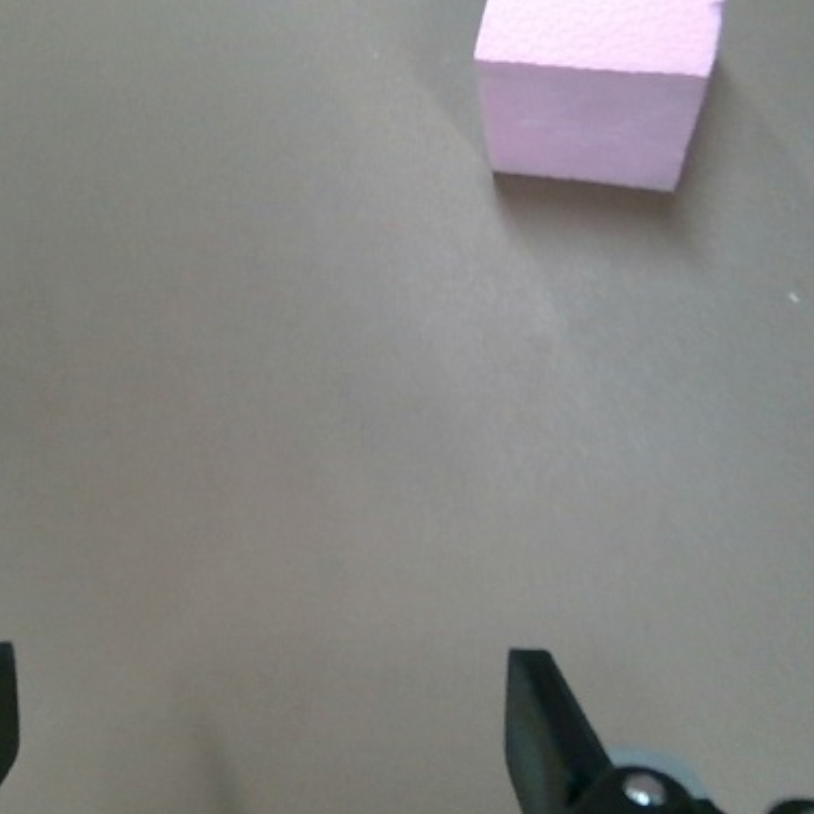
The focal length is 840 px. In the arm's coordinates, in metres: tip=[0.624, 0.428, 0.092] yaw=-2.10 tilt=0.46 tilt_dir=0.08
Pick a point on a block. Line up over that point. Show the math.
Block: pixel (599, 37)
Where the gripper would land: (375, 636)
Offset right in the image: about 0.078 m
Offset up in the image: about 0.154 m
Image right, in the arm's axes = (cos(yaw), sin(yaw)) = (cos(-2.10), sin(-2.10)) = (-0.505, -0.863)
Image up, in the arm's axes = (-sin(yaw), cos(yaw)) = (0.863, -0.505)
Move = offset right * image right + offset up * image up = 0.078 * (-0.505, -0.863) + 0.154 * (0.863, -0.505) = (0.094, -0.145) m
Target = tip + move = (0.624, 0.428) + (0.094, -0.145) = (0.718, 0.283) m
Length of the move = sqrt(0.094^2 + (-0.145)^2) = 0.173 m
Lined up before moving (within 0.02 m)? 0.173 >= 0.02, so no
